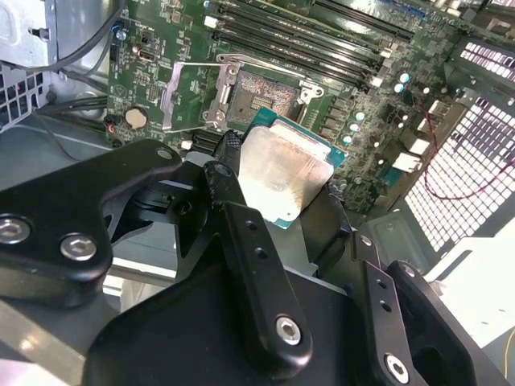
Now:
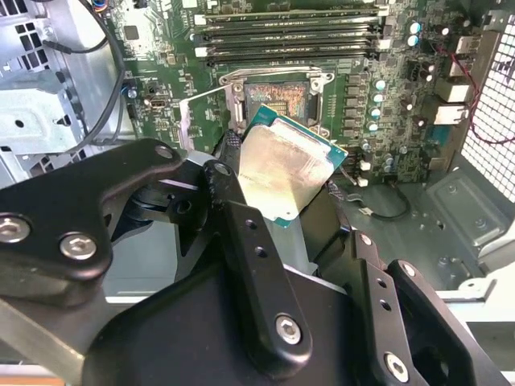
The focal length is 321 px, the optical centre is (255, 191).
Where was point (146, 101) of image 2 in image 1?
[134, 49]
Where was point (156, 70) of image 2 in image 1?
[156, 21]
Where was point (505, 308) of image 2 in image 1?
hidden
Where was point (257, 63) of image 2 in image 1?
[258, 54]
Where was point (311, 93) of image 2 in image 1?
[297, 101]
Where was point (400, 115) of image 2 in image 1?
[366, 149]
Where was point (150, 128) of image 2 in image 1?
[127, 77]
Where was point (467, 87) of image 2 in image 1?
[428, 144]
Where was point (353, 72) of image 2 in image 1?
[341, 96]
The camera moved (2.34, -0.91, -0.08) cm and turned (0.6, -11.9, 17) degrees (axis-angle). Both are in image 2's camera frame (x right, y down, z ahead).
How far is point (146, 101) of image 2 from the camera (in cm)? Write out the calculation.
In image 1: (134, 49)
Lens distortion: small
Corrected for the turn = (134, 49) rotated by (-0.6, 11.9, -17) degrees = (172, 91)
Parallax in x = 172 - 146 = 26 px
Pixels from centre = 172 - 255 = -83 px
Depth = (focal length * move right - pixels from centre * move ahead) / parallax = (321 * 2.34 - (-83) * (-0.08)) / 26 = (751.14 - 6.64) / 26 = 744.5 / 26 = 28.6 cm
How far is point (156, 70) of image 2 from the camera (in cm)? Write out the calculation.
In image 1: (156, 21)
Lens distortion: small
Corrected for the turn = (156, 21) rotated by (-0.6, 11.9, -17) degrees = (183, 59)
Parallax in x = 183 - 156 = 27 px
Pixels from centre = 183 - 255 = -72 px
Depth = (focal length * move right - pixels from centre * move ahead) / parallax = (321 * 2.34 - (-72) * (-0.08)) / 27 = (751.14 - 5.76) / 27 = 745.38 / 27 = 27.6 cm
